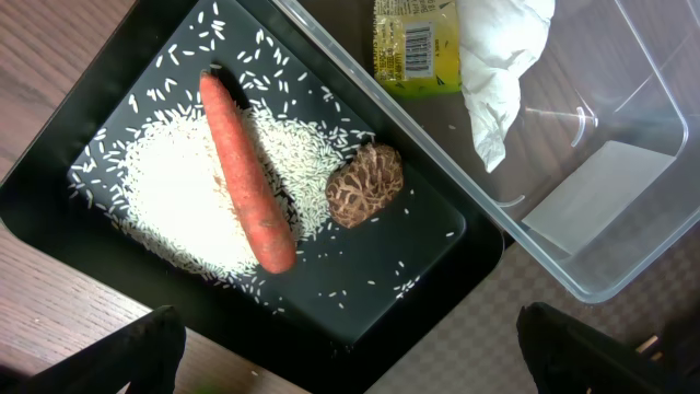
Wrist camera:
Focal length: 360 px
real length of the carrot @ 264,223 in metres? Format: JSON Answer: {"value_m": 0.13}
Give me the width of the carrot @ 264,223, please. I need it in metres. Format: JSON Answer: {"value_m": 0.02}
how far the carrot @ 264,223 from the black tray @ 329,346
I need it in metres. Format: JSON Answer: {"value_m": 0.14}
